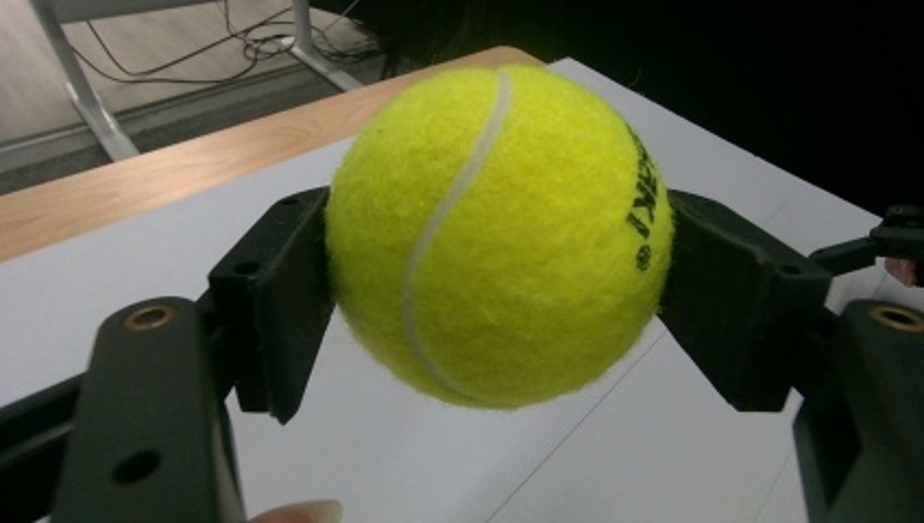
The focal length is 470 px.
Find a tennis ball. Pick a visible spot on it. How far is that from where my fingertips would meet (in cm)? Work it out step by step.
Where the fingertips would meet: pixel (482, 241), depth ≈ 10.8 cm
Tennis ball: pixel (502, 223), depth ≈ 7.7 cm
Forward = object depth - fingertip depth = 7.7 - 10.8 = -3.1 cm
Right of the fingertips ≈ 0.2 cm
Down from the fingertips ≈ -0.2 cm
Total distance = √(forward² + right² + down²) = √((-3.1)² + 0.2² + (-0.2)²) = 3.1 cm
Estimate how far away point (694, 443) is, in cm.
26.4
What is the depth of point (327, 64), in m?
1.927
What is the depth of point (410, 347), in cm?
8.9
